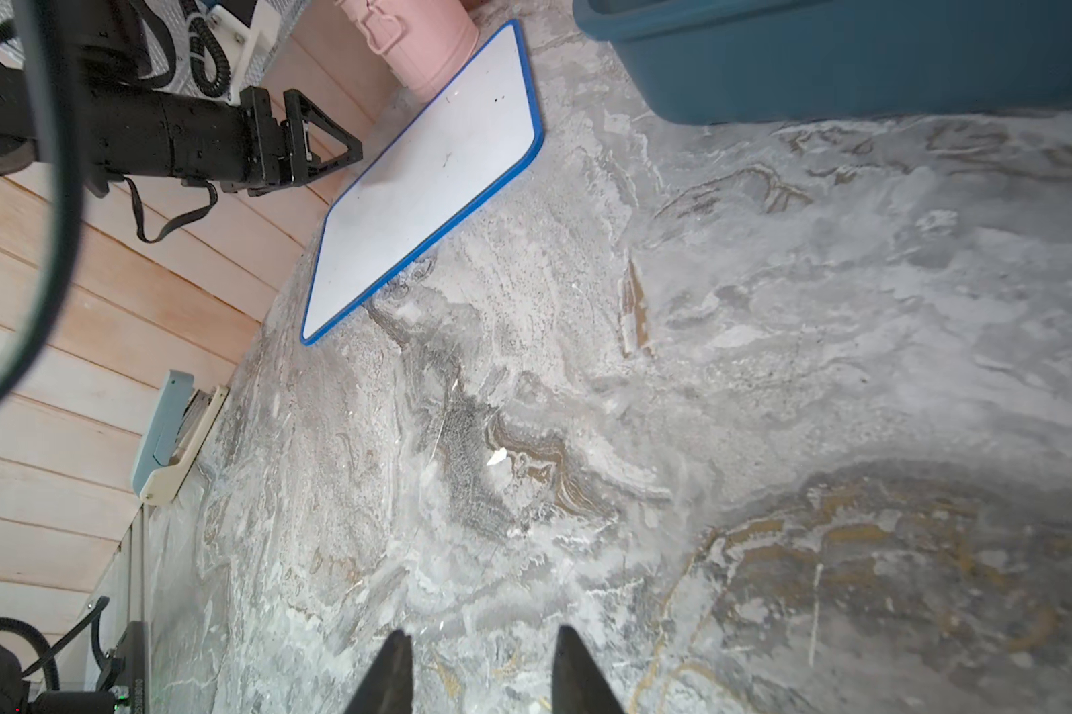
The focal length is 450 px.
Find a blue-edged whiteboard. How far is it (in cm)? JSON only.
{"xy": [430, 174], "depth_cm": 41.1}
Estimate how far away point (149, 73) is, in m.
0.311
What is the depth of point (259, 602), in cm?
32.9
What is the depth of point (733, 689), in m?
0.135
